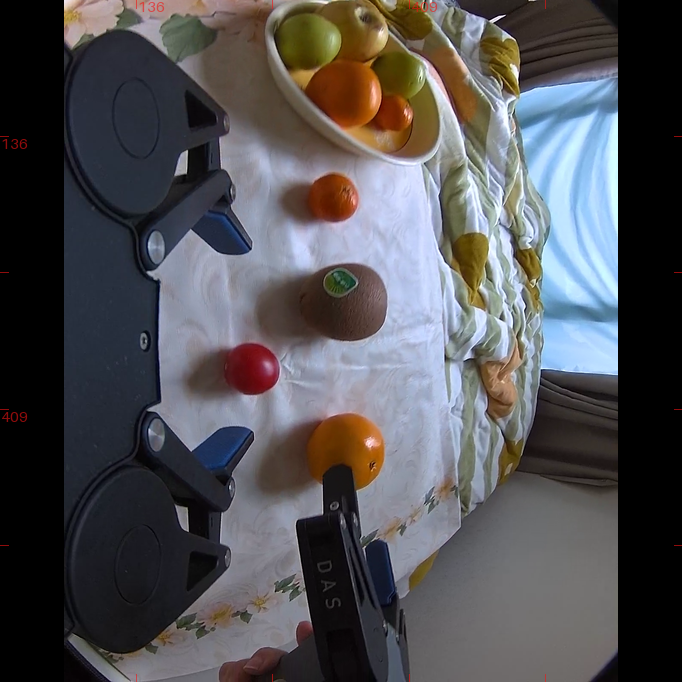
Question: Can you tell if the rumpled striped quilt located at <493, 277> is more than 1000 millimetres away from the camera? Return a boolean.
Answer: False

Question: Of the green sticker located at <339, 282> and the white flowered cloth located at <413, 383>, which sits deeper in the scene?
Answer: The white flowered cloth

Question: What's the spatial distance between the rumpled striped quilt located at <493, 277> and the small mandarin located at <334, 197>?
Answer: Roughly 699 millimetres

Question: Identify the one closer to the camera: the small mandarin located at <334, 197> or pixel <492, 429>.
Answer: The small mandarin located at <334, 197>

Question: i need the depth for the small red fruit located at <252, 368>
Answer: Roughly 173 millimetres

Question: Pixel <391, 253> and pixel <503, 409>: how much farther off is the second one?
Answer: Roughly 502 millimetres

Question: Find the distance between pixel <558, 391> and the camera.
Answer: Roughly 1027 millimetres

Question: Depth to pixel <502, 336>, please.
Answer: Roughly 655 millimetres

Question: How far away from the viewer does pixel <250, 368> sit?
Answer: Roughly 173 millimetres

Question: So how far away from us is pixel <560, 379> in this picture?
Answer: Roughly 1050 millimetres

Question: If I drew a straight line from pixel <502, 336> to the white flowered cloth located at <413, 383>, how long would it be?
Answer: Roughly 506 millimetres

